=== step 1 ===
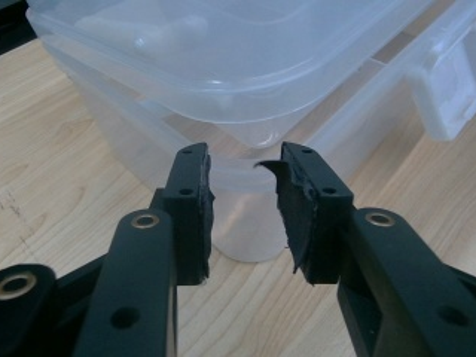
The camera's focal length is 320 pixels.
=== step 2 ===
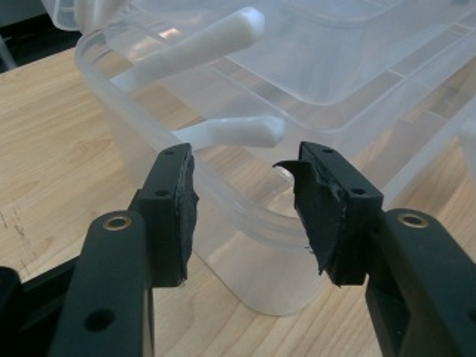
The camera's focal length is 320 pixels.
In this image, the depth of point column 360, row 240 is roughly 8 centimetres.
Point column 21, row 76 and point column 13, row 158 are 14 centimetres apart.
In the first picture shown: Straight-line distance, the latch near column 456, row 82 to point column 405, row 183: 7 centimetres.
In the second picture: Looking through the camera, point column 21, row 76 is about 35 centimetres away.
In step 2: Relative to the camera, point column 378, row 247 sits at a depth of 8 centimetres.
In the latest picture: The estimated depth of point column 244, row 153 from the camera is 27 centimetres.
